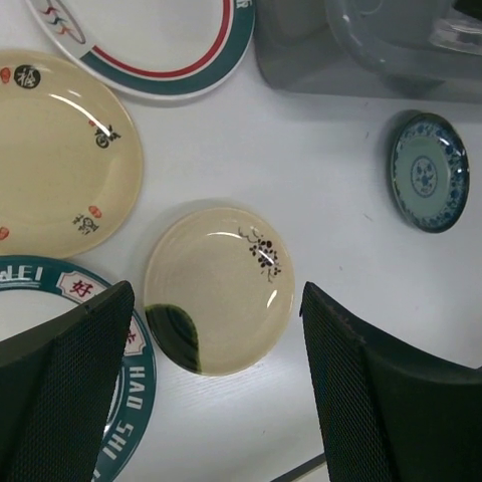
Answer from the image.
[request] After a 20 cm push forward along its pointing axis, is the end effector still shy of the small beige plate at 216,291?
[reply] no
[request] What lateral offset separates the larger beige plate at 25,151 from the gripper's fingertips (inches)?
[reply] left 5.8 in
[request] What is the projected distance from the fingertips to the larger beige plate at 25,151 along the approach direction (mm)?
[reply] approximately 155 mm
